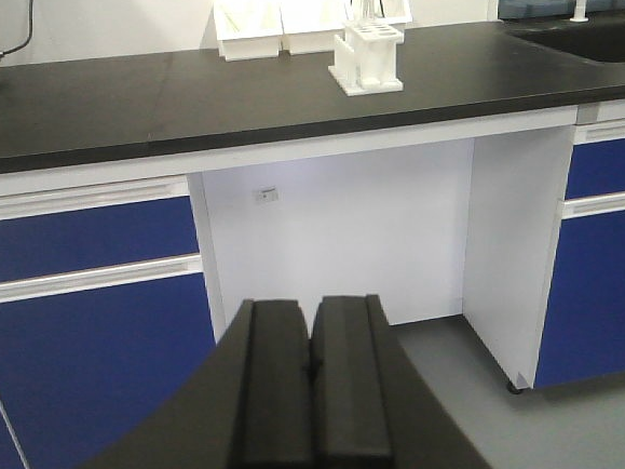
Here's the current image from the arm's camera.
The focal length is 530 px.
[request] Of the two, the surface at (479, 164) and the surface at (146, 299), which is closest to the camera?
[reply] The surface at (146, 299)
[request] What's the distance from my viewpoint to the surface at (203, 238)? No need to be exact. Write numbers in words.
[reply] Nine hundred ninety-two millimetres
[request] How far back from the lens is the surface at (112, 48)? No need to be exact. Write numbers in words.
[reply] One thousand three hundred ninety millimetres
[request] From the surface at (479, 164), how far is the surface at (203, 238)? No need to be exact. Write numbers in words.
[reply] Six hundred ninety-seven millimetres
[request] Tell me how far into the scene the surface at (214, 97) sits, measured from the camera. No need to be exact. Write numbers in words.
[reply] Nine hundred seventy-four millimetres
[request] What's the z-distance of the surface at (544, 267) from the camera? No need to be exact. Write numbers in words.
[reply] One thousand eighty-six millimetres
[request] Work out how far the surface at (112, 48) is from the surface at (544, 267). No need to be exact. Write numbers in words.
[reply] One thousand one hundred eighty-six millimetres
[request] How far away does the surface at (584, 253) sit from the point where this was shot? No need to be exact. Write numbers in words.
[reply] One thousand forty-nine millimetres
